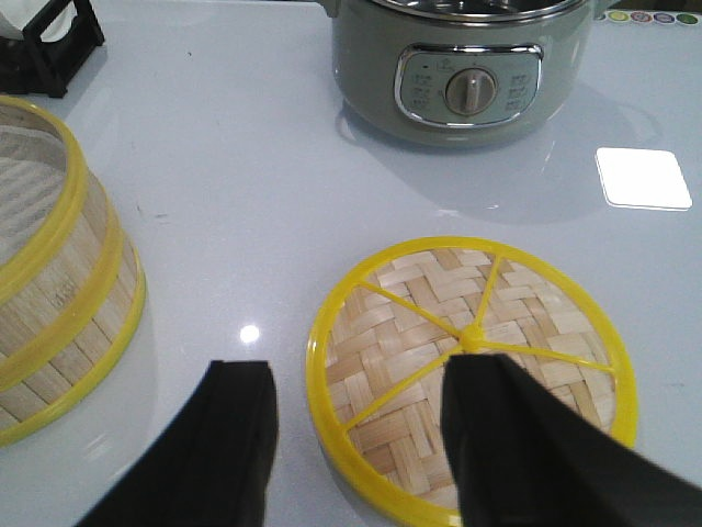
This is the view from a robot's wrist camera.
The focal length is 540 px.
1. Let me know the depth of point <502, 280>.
Approx. 398 mm.
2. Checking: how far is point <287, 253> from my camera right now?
Approx. 455 mm.
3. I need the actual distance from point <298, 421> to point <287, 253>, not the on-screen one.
Approx. 146 mm.
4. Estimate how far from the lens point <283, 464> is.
Approx. 345 mm.
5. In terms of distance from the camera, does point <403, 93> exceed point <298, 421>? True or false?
True.
